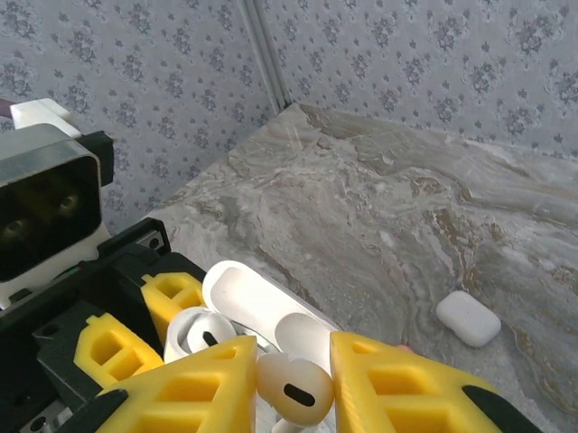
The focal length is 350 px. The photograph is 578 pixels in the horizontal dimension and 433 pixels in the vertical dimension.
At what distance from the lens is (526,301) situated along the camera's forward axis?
381 mm

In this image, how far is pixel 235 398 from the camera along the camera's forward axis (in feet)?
0.204

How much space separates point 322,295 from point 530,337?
228 mm

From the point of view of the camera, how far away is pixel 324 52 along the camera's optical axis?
723 mm

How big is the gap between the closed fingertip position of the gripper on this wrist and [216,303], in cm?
4.0

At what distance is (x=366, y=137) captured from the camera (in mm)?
679

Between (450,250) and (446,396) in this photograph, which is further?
(450,250)

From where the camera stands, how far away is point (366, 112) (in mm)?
749

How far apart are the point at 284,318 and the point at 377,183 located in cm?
48.9

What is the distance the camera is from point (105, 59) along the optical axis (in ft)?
2.014

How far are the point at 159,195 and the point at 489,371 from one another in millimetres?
678

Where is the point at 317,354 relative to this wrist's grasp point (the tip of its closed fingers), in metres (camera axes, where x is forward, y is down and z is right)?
(0.022, 0.010, 0.008)

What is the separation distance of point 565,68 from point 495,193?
0.584ft

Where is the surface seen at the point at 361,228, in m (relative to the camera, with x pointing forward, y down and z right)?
(0.519, 0.019, 0.104)

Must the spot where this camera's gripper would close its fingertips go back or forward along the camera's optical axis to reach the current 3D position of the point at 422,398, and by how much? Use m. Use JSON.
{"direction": "back", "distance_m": 0.033}

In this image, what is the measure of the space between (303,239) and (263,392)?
17.68 inches

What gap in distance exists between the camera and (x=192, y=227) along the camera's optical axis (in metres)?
0.628

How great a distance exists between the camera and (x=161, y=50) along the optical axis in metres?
0.673

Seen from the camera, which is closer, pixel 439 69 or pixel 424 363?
pixel 424 363

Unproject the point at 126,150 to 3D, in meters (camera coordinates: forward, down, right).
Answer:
(0.692, -0.130, -0.323)

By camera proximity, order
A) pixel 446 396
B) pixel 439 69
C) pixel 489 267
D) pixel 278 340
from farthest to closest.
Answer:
pixel 439 69
pixel 489 267
pixel 278 340
pixel 446 396

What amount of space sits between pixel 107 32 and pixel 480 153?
2.156 ft

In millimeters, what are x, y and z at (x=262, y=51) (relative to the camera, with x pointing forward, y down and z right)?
(818, -383, -66)

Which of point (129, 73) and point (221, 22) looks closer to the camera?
point (129, 73)

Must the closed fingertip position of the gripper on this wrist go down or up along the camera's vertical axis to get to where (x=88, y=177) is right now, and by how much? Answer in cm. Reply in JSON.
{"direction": "up", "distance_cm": 4.9}

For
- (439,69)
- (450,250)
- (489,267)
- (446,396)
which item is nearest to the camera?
(446,396)

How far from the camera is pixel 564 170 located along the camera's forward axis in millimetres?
491
